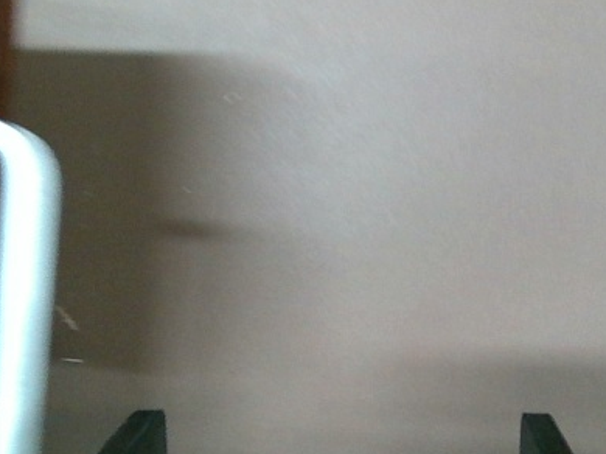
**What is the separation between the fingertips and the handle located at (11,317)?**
The handle located at (11,317) is 10.6 cm away.

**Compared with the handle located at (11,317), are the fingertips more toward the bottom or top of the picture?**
The fingertips are nearer the bottom of the picture than the handle located at (11,317).

